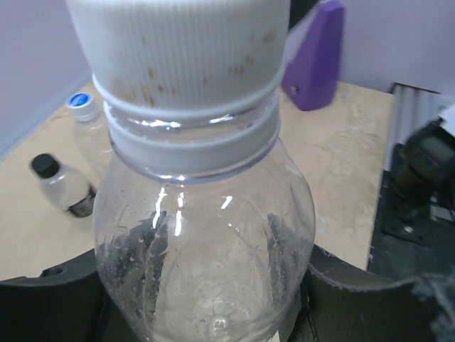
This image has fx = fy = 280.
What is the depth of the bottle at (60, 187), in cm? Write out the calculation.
Real span ≈ 5.4 cm
Endpoints: (48, 200), (77, 171)
Span in the image = sqrt((77 - 48)^2 + (200 - 171)^2) = 41 px
Depth = focal length * real span / span in the image = 280 * 5.4 / 41 = 36.9 cm
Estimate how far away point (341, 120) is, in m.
0.589
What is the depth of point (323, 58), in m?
0.517
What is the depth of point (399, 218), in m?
0.449
